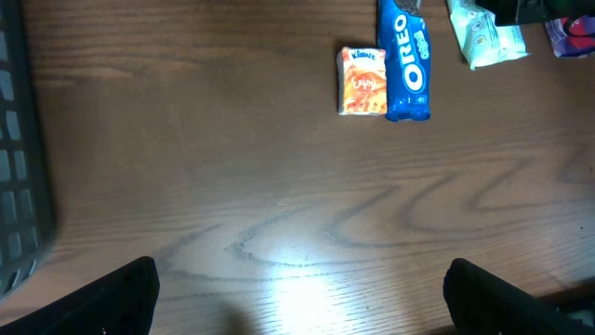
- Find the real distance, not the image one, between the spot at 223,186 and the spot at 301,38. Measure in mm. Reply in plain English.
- Straight-line distance, the spot at 223,186 to the spot at 301,38: 197mm.
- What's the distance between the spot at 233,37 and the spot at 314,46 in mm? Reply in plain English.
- The 3D distance between the spot at 233,37 and the spot at 314,46 comes to 95mm.
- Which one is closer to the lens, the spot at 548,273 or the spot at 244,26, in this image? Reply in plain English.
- Depth-wise, of the spot at 548,273 and the spot at 244,26, the nearer is the spot at 244,26.
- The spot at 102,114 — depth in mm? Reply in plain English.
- Seen from the camera, the spot at 102,114 lies at a depth of 327mm.
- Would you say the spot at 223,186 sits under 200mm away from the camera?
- no
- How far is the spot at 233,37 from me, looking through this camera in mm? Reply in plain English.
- Judging by eye, the spot at 233,37 is 345mm from the camera.
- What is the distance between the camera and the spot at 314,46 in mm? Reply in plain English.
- The distance from the camera to the spot at 314,46 is 360mm.
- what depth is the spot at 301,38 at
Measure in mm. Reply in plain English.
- The z-distance from the camera to the spot at 301,38 is 358mm.
